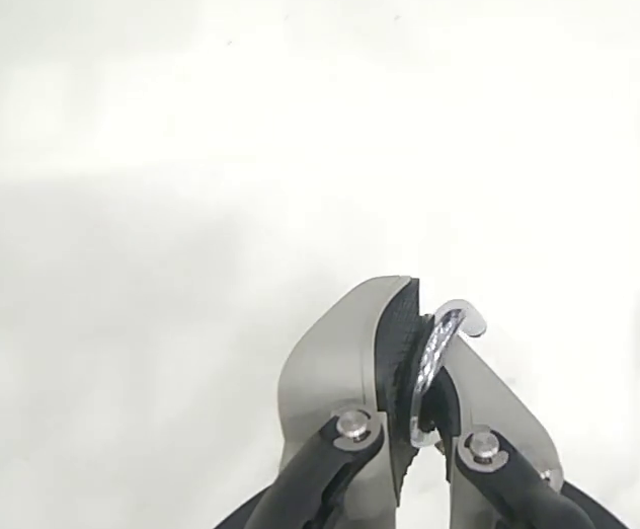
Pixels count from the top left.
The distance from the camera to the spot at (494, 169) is 20 cm.
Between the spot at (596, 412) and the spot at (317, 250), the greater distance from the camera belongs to the spot at (596, 412).
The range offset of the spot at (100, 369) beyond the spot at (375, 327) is 5 cm.
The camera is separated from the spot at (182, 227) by 16 cm.
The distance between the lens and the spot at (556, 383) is 22 cm.
